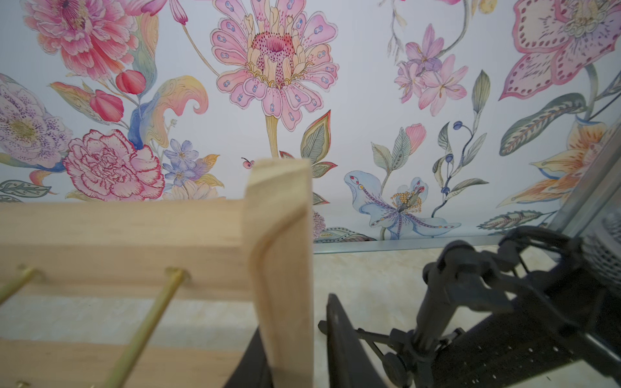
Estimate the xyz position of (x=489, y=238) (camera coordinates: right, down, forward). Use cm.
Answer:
(34.2, 9.0, 39.8)

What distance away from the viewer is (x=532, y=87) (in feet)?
0.930

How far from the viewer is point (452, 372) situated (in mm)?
197

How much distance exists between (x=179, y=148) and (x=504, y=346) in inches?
15.87

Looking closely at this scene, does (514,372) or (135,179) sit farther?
(135,179)

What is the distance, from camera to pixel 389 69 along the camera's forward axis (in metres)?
0.267

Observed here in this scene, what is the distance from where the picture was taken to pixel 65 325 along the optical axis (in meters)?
0.310

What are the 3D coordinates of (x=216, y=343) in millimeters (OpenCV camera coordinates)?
(-111, 189, 278)

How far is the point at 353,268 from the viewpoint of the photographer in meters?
0.353

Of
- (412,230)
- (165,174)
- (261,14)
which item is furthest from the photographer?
(412,230)

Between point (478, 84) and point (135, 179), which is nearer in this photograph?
point (478, 84)

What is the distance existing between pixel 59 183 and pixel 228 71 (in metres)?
0.347

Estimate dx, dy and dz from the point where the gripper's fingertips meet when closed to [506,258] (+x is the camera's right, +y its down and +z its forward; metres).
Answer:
(0.121, -0.010, 0.034)

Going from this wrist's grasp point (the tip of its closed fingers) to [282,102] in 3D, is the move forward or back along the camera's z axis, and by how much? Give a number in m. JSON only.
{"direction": "forward", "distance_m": 0.191}

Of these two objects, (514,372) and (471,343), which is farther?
(471,343)

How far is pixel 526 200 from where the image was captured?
377mm

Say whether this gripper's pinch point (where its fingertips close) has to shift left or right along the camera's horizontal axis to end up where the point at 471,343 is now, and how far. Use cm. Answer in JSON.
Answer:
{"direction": "right", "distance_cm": 14.2}

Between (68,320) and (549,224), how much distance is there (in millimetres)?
817

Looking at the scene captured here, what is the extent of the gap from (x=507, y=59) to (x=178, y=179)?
1.573ft

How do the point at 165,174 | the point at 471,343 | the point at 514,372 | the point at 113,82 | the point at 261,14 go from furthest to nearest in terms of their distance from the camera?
1. the point at 165,174
2. the point at 113,82
3. the point at 261,14
4. the point at 471,343
5. the point at 514,372

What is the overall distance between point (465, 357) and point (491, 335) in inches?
1.37

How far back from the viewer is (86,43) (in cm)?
25.6

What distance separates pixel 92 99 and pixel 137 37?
11.0 cm

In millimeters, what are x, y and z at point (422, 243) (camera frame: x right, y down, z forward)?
(222, 99, 401)

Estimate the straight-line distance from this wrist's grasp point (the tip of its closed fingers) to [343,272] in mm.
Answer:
272

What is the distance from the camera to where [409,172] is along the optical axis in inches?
13.45

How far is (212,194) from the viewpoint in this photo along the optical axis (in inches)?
14.26
